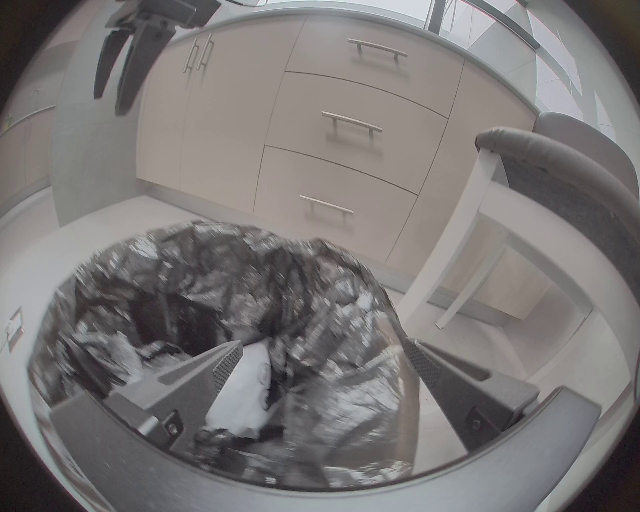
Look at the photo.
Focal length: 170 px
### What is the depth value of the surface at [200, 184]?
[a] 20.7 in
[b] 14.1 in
a

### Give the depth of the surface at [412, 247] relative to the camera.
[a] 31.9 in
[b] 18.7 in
b

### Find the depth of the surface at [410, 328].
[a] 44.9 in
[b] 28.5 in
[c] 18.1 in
c

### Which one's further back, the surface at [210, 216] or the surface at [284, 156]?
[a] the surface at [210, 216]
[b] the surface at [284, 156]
a

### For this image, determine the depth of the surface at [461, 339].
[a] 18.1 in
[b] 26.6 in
a

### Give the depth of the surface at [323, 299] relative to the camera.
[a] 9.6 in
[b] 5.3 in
b

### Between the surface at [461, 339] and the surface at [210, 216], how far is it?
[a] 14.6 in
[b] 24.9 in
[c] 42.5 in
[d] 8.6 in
c

